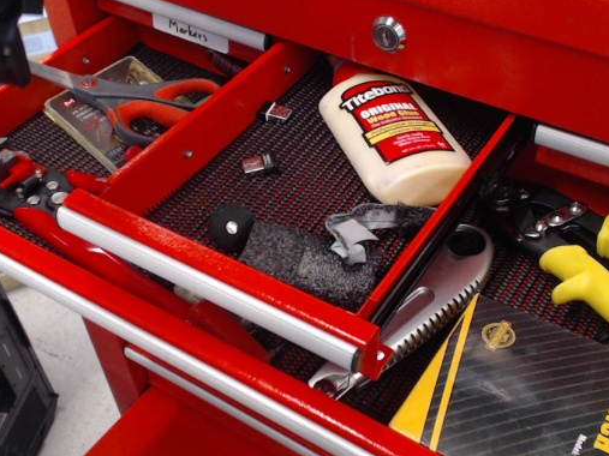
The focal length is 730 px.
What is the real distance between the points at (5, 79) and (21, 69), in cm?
2.4
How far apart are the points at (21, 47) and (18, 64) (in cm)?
0.9
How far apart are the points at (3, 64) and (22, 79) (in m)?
0.012
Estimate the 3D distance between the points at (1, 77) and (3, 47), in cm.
4.0
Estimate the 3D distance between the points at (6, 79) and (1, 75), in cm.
0.4
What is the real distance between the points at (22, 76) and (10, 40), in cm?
3.3
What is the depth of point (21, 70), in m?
0.380
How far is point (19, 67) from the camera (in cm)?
37.7
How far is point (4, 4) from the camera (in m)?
0.345
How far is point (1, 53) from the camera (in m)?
0.362
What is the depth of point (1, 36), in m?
0.354
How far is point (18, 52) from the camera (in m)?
0.368
